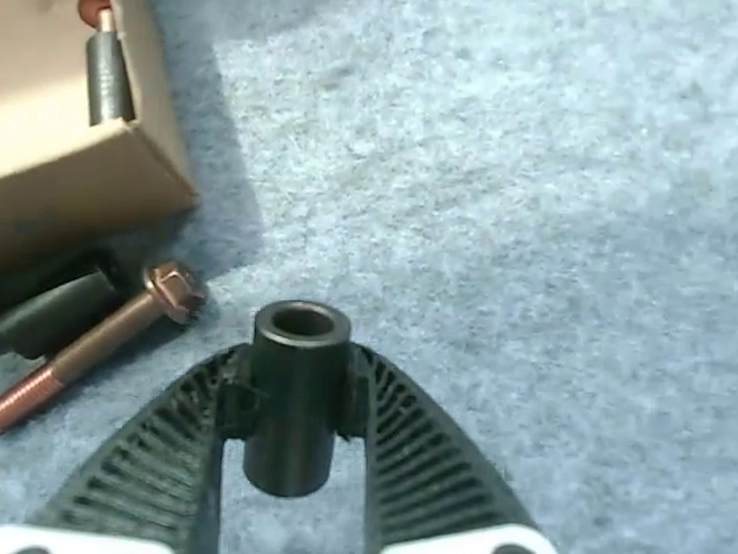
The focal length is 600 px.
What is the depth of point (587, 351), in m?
0.165
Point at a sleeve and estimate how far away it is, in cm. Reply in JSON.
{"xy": [294, 393], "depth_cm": 10.7}
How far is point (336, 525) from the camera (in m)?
0.160
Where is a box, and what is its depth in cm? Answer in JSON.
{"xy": [21, 181], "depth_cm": 14.8}
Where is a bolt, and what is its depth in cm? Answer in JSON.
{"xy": [89, 354], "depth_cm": 17.4}
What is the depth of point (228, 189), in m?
0.192
